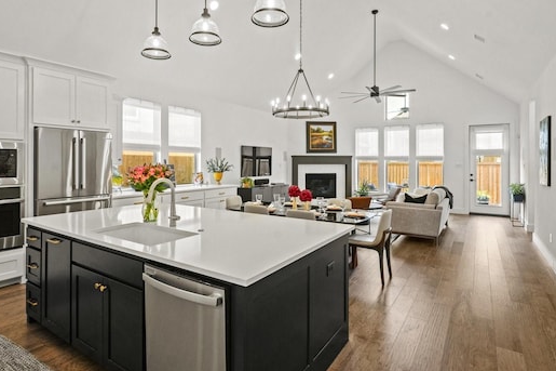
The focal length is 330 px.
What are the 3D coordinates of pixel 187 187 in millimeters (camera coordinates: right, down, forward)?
(-1696, 32, 6097)

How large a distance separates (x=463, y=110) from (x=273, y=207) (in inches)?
270

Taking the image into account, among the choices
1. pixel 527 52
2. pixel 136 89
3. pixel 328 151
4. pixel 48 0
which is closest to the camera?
pixel 48 0

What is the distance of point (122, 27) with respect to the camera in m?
4.28

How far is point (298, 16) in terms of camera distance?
19.9 ft

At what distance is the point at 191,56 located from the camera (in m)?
5.55

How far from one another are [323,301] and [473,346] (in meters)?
1.31

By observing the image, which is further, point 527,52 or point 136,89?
point 136,89

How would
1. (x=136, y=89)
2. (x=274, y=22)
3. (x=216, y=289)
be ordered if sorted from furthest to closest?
(x=136, y=89), (x=274, y=22), (x=216, y=289)

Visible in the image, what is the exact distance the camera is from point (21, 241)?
3677 millimetres

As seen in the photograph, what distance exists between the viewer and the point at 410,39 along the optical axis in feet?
28.5

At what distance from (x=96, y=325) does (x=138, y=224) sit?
2.30 ft

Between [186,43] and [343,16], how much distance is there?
350 cm

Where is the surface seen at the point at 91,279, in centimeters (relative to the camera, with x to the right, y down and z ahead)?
(-118, 59, 207)

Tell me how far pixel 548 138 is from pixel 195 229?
4761 millimetres

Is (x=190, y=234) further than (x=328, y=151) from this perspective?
No

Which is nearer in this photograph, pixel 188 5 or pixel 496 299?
pixel 496 299

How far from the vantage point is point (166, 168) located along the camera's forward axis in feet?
8.43

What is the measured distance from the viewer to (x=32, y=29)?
3586 mm

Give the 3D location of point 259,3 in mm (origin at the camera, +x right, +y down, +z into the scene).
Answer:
(-127, -1227, 2179)

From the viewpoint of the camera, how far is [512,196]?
7.69 metres

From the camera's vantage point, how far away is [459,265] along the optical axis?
4556mm

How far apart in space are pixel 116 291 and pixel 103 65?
4.02 m
